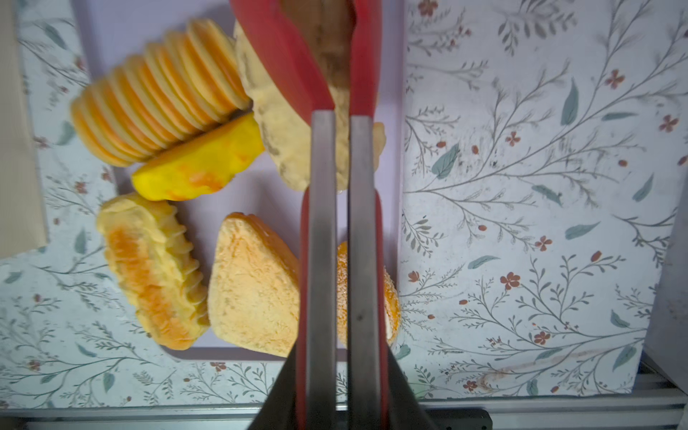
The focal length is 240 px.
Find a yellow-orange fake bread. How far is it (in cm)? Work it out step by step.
Location: (154, 266)
Edges: (125, 195), (188, 347)
Span in the image = √((188 - 125)² + (347 - 195)²) = 165 px
Actual span ≈ 14.4 cm
Distance from the camera = focal length × actual span / span in the image = 240 × 14.4 / 165 = 20.9 cm
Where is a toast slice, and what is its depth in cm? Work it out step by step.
Location: (254, 278)
Edges: (246, 348), (268, 227)
Span in the image = √((268 - 246)² + (348 - 227)²) = 123 px
Actual span ≈ 10.9 cm
Distance from the camera = focal length × actual span / span in the image = 240 × 10.9 / 123 = 21.3 cm
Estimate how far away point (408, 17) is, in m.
0.196
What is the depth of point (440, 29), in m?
0.197
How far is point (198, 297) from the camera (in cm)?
22.9
